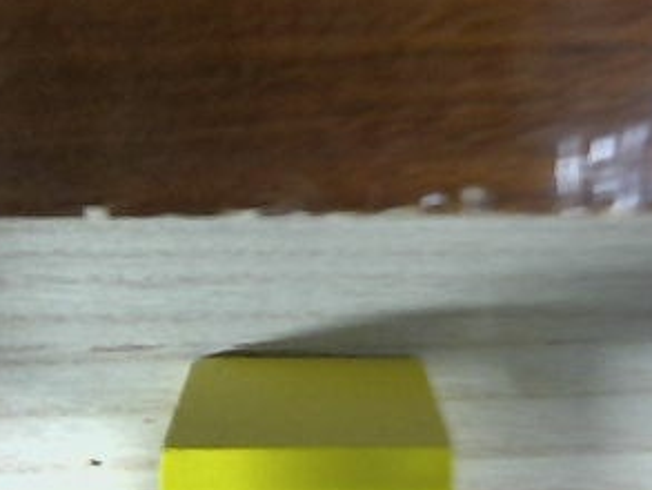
> Which is further off, the spot at pixel (512, 277) or the spot at pixel (281, 108)?
the spot at pixel (512, 277)
> Range to the spot at pixel (272, 70)?
12.1 centimetres
> Measure how much further back the spot at pixel (515, 257) is relative to the spot at pixel (626, 159).
9.1 centimetres
> Report the depth value at the spot at pixel (475, 181).
12.4 centimetres
> What is the depth value of the spot at pixel (566, 99)?
12.2 centimetres
> How far is it from the spot at pixel (566, 99) over to the spot at pixel (512, 277)?
9.6 centimetres
